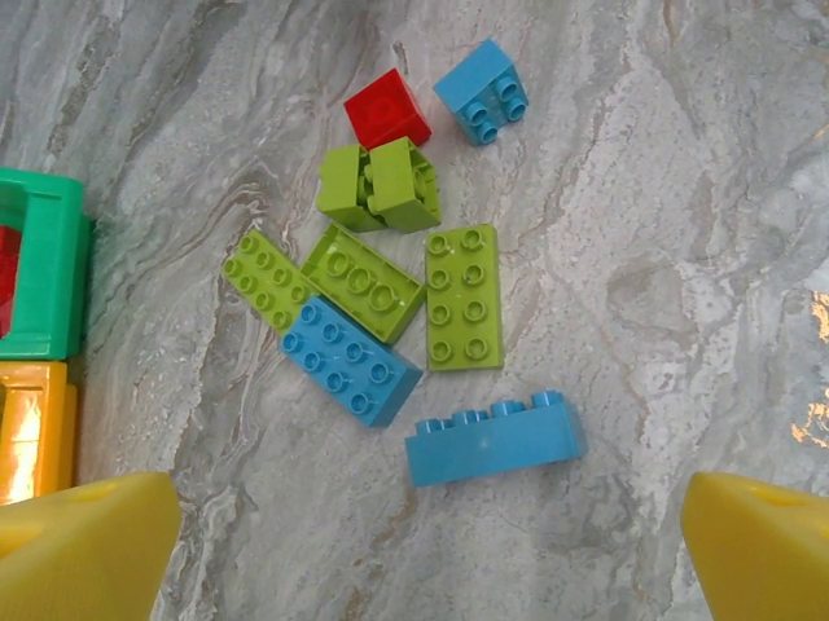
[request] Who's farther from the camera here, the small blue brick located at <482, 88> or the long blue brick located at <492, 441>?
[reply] the small blue brick
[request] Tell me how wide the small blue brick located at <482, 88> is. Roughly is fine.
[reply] around 32mm
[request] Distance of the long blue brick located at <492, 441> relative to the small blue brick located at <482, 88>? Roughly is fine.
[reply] around 145mm
